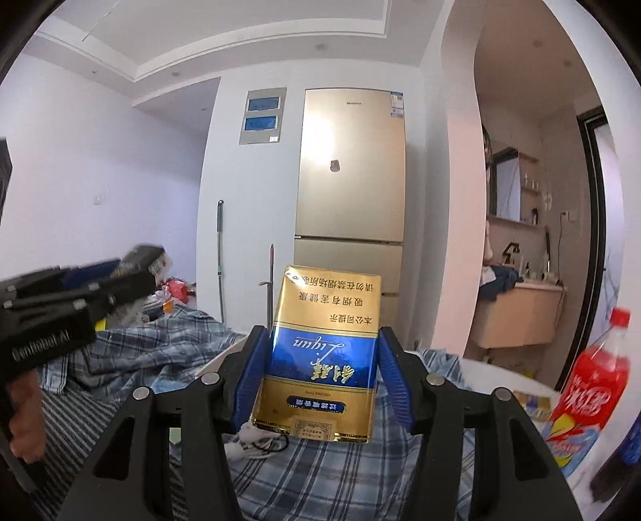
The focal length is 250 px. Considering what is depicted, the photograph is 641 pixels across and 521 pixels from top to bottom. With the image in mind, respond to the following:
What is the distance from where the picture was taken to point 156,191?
8.474ft

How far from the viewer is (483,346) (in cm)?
120.2

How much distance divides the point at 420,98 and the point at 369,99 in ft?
2.643

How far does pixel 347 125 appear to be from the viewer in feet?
3.542

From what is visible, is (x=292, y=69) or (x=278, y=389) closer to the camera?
(x=278, y=389)

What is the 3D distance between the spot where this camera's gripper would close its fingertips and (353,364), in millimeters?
28

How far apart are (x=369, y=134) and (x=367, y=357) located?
1214 millimetres

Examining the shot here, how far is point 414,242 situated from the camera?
1.626 metres

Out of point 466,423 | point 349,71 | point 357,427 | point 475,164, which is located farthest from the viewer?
point 349,71

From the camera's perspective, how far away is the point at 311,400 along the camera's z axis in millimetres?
101

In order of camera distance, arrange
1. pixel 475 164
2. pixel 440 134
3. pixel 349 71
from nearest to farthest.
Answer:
pixel 475 164 < pixel 440 134 < pixel 349 71

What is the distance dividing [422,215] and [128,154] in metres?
3.139

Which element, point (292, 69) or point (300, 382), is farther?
point (292, 69)

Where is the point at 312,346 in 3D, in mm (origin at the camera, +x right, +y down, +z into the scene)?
(-3, 37, 112)

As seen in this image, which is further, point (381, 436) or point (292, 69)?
point (292, 69)

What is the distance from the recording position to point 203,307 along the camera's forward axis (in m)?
1.869

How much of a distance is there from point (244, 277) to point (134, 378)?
153.8 centimetres

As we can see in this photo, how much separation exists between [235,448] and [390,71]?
7.457 feet

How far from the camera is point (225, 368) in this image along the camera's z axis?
0.275ft

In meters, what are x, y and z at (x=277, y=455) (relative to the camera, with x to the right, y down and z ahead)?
(-0.049, 0.220, 0.225)

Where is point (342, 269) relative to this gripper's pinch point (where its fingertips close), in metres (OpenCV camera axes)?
(0.108, -0.029, 1.044)

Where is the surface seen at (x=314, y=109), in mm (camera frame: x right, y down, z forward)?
(-27, -818, 1087)

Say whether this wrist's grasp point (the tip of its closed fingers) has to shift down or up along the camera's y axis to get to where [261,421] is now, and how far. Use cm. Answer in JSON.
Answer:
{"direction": "down", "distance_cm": 3.5}

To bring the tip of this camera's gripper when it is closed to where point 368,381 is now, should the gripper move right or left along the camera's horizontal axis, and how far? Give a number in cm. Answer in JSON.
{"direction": "right", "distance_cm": 2.2}

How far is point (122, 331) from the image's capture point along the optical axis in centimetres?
34.4

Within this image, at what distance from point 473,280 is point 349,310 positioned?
52.57 inches

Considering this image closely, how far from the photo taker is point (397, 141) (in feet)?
3.483
